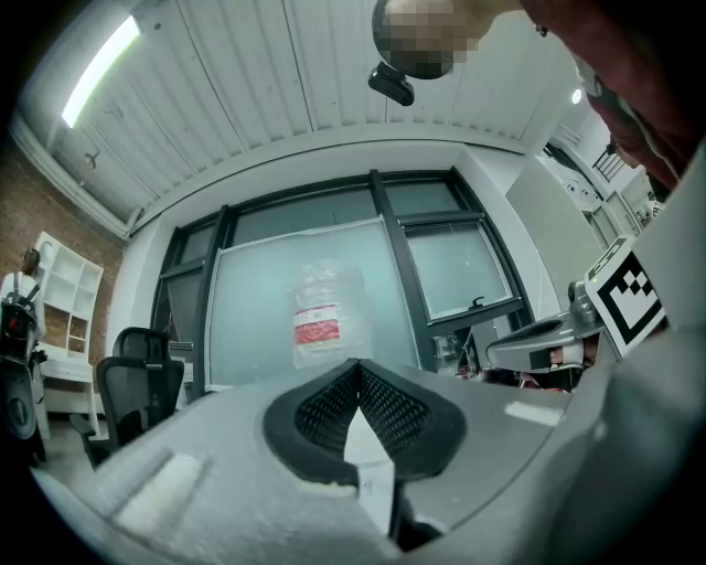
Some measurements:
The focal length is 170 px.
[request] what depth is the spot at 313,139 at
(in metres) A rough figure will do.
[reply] ~1.25 metres
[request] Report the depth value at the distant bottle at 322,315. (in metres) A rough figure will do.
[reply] ~0.46 metres
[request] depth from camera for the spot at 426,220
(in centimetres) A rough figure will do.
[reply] ~122 centimetres
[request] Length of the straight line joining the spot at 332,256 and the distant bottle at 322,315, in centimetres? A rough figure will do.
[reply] ~86 centimetres
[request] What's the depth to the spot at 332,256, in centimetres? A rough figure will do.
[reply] ~126 centimetres
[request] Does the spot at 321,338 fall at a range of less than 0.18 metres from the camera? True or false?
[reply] false
